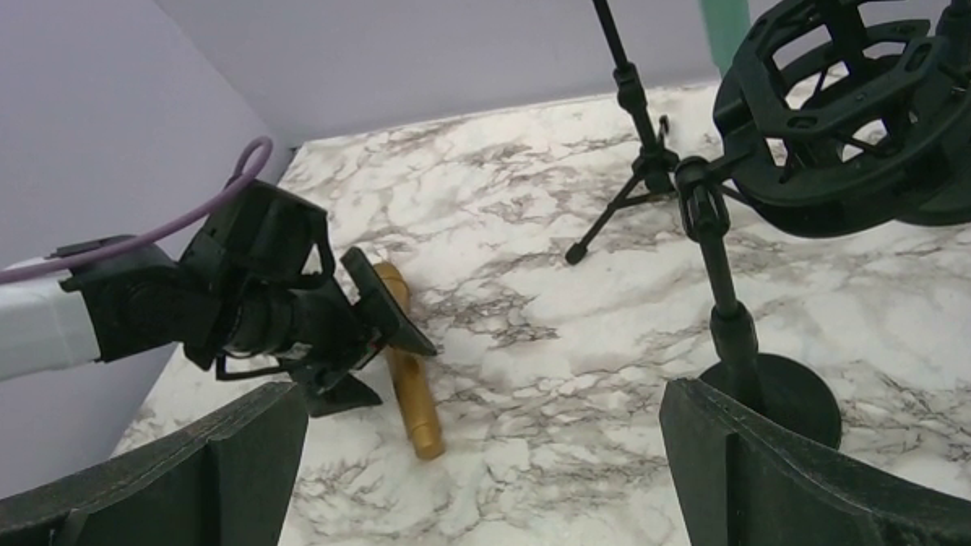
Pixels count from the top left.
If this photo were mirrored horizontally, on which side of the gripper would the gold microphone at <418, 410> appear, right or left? right
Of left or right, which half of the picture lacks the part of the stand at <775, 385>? left
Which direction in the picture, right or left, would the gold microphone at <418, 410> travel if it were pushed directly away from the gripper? left
